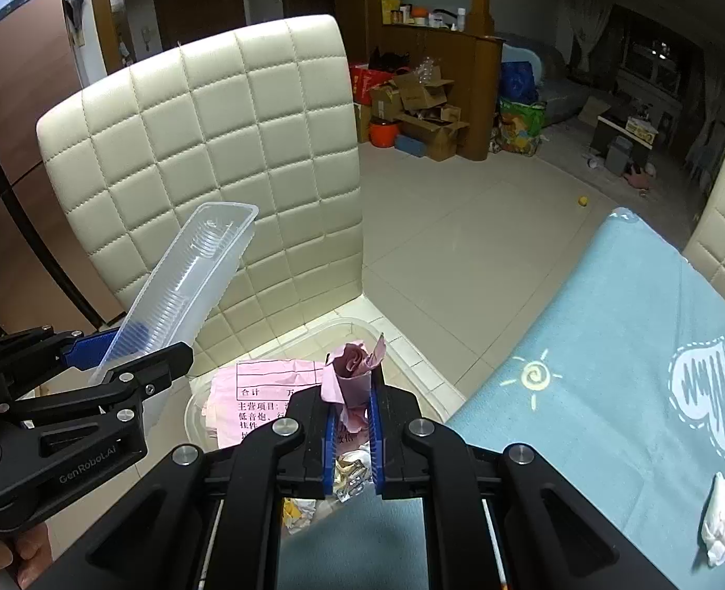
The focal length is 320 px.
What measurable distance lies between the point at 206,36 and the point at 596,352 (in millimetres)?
4157

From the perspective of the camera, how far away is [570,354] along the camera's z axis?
0.209 m

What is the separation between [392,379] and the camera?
366mm

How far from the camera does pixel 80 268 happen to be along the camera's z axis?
1.345m

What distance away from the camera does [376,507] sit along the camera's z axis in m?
0.156

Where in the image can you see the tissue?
(721, 519)

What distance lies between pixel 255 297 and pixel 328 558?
0.416m

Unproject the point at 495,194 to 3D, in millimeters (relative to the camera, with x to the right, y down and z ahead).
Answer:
(777, -580, 1703)

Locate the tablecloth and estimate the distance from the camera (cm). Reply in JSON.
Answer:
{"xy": [614, 351], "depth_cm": 20.6}

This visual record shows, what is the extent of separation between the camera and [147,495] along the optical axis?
0.047 metres

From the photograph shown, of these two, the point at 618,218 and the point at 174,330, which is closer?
the point at 174,330

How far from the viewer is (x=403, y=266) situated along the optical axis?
1358mm

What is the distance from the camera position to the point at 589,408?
0.179m

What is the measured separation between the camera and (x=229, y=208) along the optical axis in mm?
209

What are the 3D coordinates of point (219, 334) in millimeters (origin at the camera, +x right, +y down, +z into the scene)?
(-238, 67, 497)

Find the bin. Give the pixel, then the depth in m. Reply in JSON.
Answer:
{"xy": [353, 326], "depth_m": 0.419}

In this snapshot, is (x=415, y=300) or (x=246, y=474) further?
(x=415, y=300)

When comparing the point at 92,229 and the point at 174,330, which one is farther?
the point at 92,229

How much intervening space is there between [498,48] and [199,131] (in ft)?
6.361

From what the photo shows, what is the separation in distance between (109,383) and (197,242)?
129 millimetres
